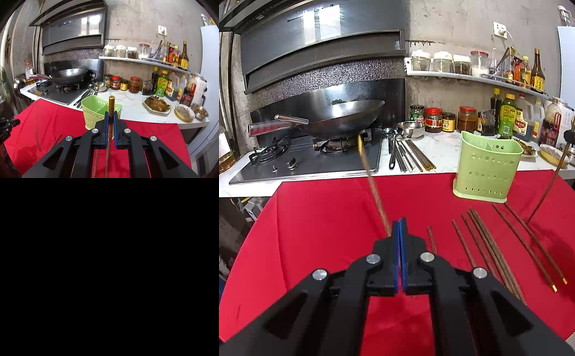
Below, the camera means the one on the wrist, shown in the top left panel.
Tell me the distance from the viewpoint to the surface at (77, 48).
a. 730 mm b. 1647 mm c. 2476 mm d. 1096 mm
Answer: a
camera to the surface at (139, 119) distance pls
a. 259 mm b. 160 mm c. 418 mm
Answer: c
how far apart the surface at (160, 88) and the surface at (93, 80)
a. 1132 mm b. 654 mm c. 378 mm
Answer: b
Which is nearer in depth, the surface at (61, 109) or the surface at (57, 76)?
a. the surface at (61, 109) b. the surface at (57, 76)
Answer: a
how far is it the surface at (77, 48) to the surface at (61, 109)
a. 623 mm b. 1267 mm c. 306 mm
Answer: a
